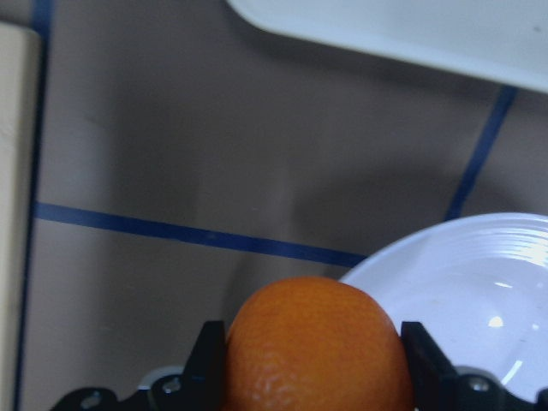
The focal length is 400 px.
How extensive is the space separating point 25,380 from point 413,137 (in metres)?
0.293

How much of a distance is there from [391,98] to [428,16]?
0.142 feet

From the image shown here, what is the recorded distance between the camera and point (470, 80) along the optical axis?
219 mm

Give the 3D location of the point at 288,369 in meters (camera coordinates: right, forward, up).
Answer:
(0.004, 0.121, -0.049)

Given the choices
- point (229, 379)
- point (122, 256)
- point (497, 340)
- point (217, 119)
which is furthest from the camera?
point (497, 340)

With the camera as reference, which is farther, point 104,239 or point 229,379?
point 104,239

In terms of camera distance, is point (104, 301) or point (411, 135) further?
point (104, 301)

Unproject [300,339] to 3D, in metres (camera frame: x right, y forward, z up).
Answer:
(0.008, 0.127, -0.042)

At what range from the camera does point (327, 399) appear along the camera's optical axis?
0.382 ft

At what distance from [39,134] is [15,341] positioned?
0.137 m

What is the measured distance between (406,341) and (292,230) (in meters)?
0.109

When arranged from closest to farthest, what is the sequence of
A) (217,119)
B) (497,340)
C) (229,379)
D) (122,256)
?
1. (229,379)
2. (217,119)
3. (122,256)
4. (497,340)

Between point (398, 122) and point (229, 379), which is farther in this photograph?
point (398, 122)

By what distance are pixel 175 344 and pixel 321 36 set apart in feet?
0.686

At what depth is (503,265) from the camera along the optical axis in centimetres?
23.7

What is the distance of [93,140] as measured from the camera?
0.212 metres

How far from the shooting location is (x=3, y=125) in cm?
19.9

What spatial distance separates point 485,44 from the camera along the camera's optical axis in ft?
0.687

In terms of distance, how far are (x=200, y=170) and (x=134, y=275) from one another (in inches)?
3.11

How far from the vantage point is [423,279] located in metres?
0.240

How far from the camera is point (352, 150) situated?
0.227 m

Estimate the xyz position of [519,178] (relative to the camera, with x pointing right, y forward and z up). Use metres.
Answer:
(0.149, 0.242, 0.018)

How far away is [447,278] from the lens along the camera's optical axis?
0.244 m
